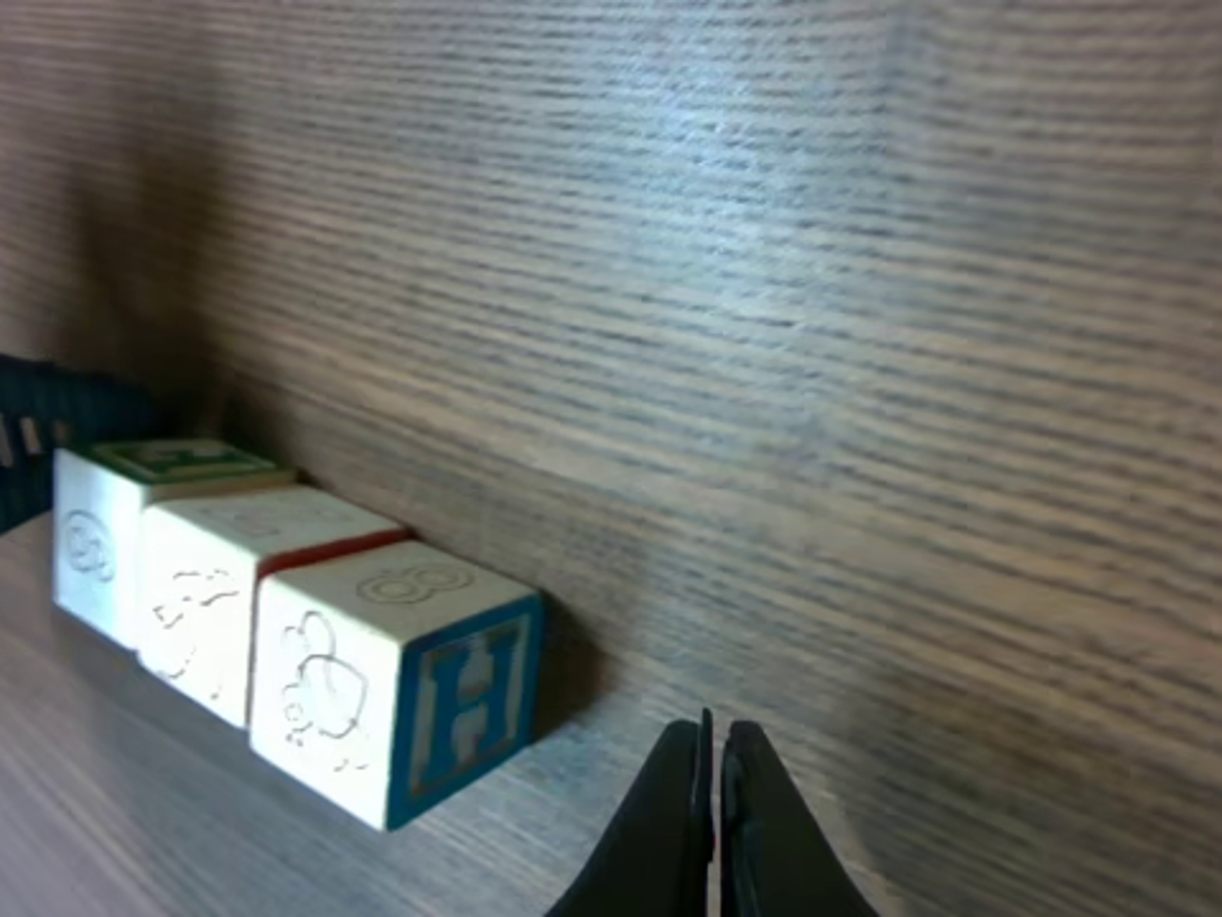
Is the pale wooden cube at (398, 640)'s width under 30 mm? -> nope
